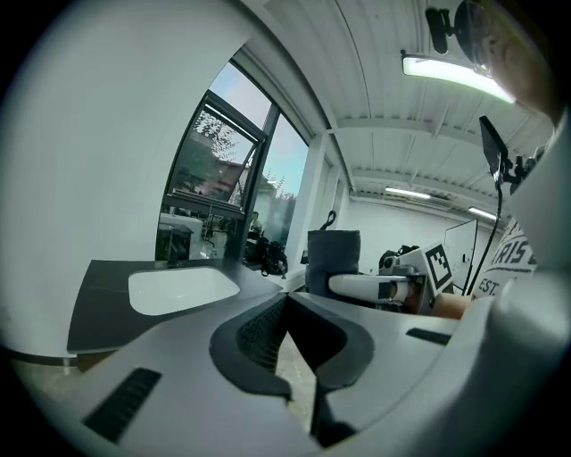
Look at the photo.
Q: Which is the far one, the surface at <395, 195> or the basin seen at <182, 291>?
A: The surface at <395, 195>
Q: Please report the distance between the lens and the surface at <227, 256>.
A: Approximately 141.7 cm
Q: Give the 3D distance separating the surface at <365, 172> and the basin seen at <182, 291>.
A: Approximately 401.5 cm
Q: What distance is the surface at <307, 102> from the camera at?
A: Approximately 136.2 cm
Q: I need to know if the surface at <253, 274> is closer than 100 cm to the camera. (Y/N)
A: Y
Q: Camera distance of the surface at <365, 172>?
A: Approximately 308.9 cm
